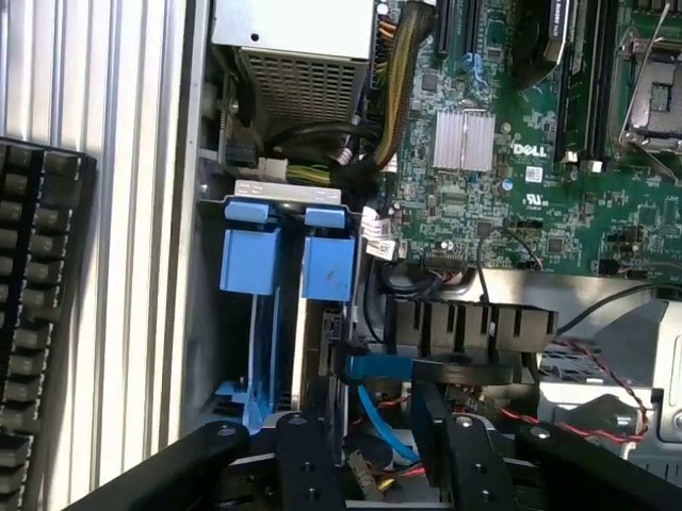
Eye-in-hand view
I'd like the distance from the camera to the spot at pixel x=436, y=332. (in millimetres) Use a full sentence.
From the viewpoint of this photo, the spot at pixel x=436, y=332 is 247 mm away.

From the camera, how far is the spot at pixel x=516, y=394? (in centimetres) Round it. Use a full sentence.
The spot at pixel x=516, y=394 sits 25 cm from the camera.

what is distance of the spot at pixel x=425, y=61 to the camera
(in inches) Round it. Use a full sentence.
Looking through the camera, the spot at pixel x=425, y=61 is about 12 in away.

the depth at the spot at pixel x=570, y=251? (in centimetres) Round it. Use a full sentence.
The spot at pixel x=570, y=251 has a depth from the camera of 33 cm.

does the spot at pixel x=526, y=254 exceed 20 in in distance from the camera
No.

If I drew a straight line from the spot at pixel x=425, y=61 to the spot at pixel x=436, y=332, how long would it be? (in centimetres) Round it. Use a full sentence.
The spot at pixel x=425, y=61 and the spot at pixel x=436, y=332 are 20 cm apart.

